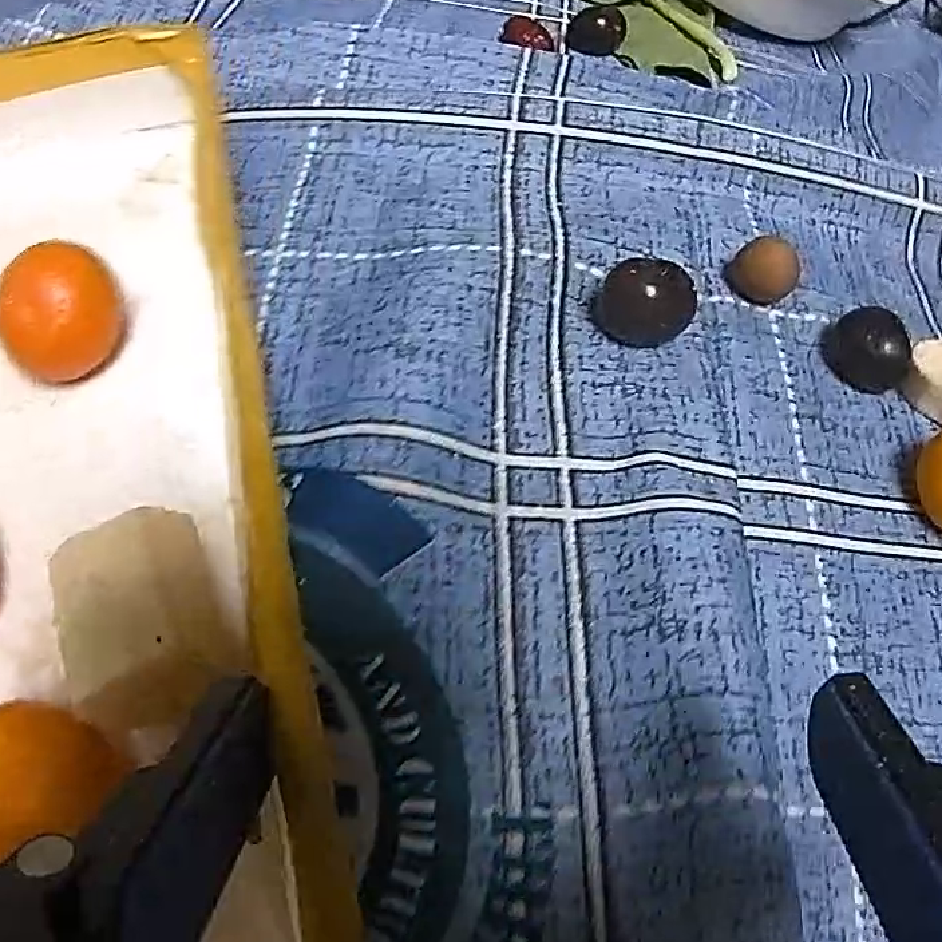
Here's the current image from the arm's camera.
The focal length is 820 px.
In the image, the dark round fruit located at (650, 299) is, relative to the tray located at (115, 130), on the right.
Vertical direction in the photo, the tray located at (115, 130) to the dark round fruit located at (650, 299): down.
